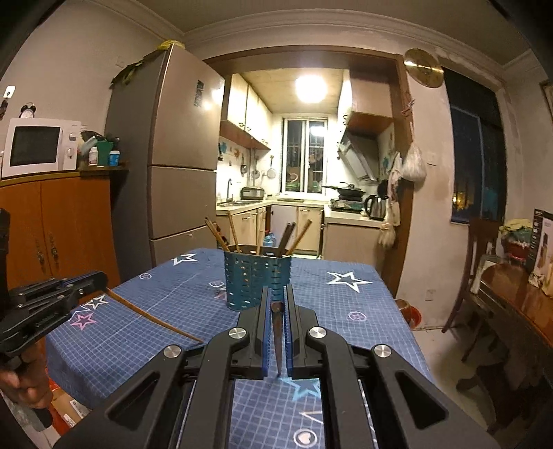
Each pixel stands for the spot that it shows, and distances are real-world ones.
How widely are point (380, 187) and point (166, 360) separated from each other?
62.51 inches

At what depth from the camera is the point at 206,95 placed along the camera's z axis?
105.5 centimetres

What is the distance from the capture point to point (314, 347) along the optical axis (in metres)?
0.072

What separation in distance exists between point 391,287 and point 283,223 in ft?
6.606

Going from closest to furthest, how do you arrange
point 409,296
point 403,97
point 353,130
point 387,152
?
point 403,97 → point 409,296 → point 387,152 → point 353,130

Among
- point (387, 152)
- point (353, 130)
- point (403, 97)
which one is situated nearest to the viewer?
point (403, 97)

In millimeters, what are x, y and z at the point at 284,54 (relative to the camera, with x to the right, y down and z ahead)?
(73, -1397, 1199)

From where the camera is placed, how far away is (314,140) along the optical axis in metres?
3.408

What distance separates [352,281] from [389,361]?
2.059ft

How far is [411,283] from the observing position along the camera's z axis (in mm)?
1291

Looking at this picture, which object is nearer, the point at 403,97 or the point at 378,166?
the point at 403,97

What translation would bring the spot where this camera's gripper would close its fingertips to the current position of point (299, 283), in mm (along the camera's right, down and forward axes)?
(70, 108, 500)

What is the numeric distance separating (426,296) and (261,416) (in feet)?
5.310

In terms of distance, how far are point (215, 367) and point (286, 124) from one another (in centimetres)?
391.9

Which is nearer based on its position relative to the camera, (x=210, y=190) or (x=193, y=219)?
(x=193, y=219)

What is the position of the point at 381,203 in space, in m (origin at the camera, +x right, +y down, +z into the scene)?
(0.878, -0.266, 1.607)

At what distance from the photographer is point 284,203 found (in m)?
3.134

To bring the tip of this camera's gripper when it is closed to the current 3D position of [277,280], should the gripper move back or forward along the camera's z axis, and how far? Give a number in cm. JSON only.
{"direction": "forward", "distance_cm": 30.5}

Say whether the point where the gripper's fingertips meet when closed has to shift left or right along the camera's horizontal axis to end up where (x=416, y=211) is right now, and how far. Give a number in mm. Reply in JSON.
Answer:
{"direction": "right", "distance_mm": 943}

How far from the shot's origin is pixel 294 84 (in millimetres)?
2165

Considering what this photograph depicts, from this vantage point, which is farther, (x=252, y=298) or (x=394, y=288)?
(x=394, y=288)

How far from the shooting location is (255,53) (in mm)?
1208

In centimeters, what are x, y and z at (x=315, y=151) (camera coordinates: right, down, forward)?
(69.7, -146.1, 345.2)

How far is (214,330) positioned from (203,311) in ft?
0.264

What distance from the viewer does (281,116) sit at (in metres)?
3.337

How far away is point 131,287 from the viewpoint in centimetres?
51.1

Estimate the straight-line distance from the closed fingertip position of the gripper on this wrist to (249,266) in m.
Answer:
0.312
